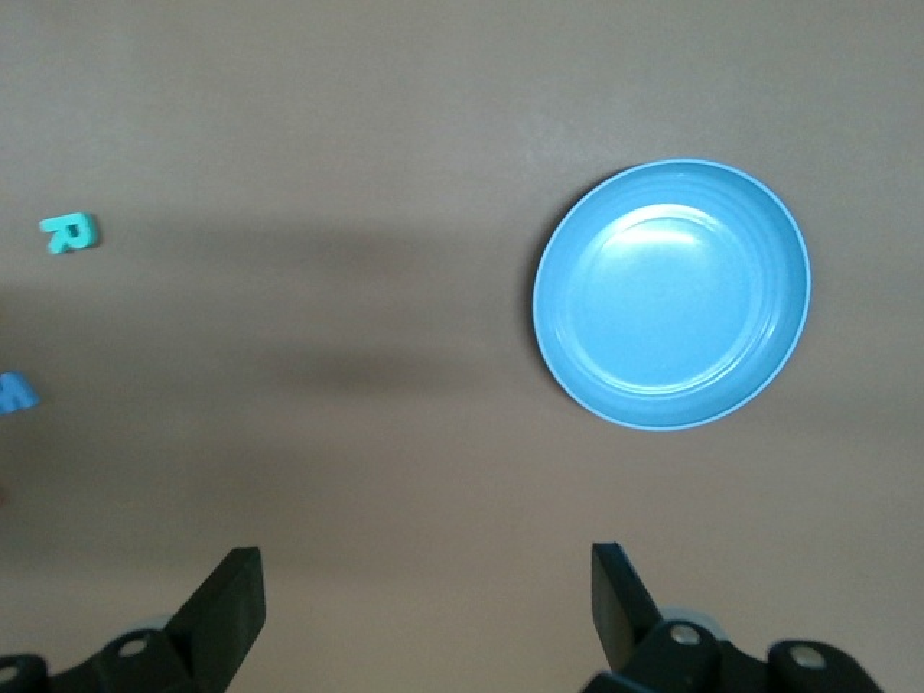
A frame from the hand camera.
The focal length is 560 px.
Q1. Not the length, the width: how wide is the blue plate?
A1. 7.7 inches

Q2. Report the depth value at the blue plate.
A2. 16.3 inches

